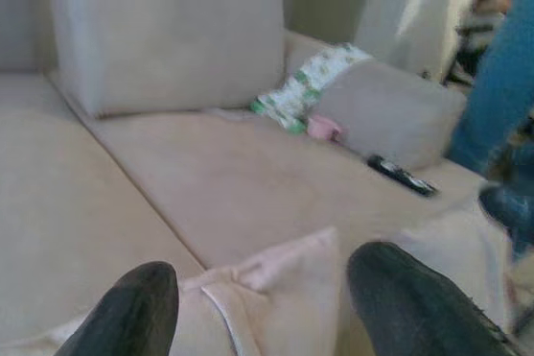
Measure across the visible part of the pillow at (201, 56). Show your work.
True size ≈ 56.5 cm
Endpoints: (58, 56), (283, 56)
Apparent size = 283 - 58 = 225 px
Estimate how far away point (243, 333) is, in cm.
25.9
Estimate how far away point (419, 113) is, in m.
0.871
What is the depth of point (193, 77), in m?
0.912
